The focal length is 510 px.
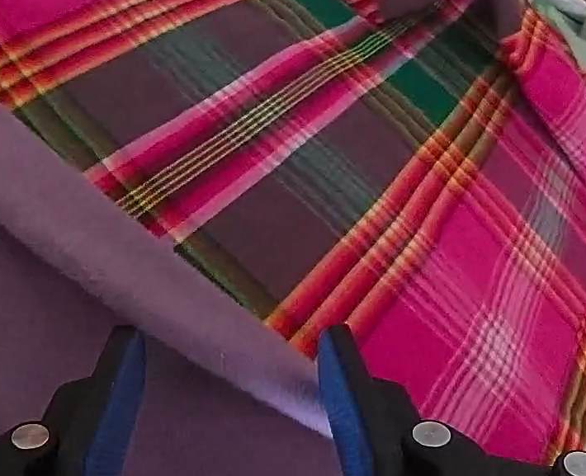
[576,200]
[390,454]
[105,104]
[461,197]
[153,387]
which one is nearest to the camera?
[390,454]

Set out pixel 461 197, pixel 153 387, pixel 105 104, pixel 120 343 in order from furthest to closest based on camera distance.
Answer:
1. pixel 461 197
2. pixel 105 104
3. pixel 153 387
4. pixel 120 343

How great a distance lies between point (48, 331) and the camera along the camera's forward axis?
13.0 cm

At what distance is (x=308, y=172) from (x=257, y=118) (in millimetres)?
30

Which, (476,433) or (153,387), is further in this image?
(476,433)

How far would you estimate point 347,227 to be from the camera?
0.623 feet

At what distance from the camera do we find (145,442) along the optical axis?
12.8cm

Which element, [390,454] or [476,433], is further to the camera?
[476,433]

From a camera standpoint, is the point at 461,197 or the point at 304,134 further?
the point at 461,197

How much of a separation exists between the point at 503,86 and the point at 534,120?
0.029 meters

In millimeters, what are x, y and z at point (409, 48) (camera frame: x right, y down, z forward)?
(69, -107, 272)

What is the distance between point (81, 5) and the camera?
18.6 centimetres

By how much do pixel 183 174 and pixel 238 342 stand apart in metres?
0.065

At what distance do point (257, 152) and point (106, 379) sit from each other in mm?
117

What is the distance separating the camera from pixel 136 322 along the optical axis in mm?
135

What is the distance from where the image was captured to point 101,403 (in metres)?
0.084

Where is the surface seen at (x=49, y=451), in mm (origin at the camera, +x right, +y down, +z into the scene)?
(-38, 35, 70)

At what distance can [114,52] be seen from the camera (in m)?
0.182

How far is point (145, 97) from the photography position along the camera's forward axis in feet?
0.589

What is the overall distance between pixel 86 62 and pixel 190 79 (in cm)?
4.2

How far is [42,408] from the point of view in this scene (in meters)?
0.120

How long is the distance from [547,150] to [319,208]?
0.184 metres

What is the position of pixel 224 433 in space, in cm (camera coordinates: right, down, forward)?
(-1.9, 5.6, 13.8)
